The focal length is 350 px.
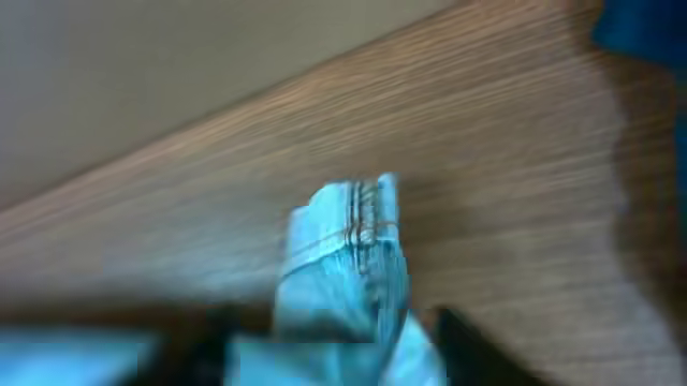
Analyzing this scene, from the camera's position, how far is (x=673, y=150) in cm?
13.7

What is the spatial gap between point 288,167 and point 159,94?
8.1 centimetres

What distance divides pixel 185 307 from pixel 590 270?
0.681ft

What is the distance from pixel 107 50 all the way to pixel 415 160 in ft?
0.487

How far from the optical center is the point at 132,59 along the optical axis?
16.0cm

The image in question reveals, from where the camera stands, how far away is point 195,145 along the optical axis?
0.223 m

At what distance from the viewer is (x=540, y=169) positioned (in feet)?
0.498

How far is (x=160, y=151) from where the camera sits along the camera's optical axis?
233 millimetres

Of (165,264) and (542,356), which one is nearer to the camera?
(542,356)

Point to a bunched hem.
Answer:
(349, 257)

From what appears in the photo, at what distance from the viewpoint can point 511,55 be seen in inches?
6.46

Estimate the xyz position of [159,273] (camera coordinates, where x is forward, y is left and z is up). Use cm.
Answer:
(21.7, 11.3, -5.1)

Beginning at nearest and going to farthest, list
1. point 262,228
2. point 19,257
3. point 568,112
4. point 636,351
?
point 636,351, point 568,112, point 262,228, point 19,257

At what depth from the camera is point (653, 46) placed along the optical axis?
0.431ft

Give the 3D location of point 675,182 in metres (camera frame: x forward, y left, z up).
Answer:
(0.135, -0.131, 0.004)

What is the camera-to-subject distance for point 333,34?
0.576 feet

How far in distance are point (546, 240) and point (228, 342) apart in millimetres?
132

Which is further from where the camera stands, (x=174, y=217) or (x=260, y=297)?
(x=174, y=217)
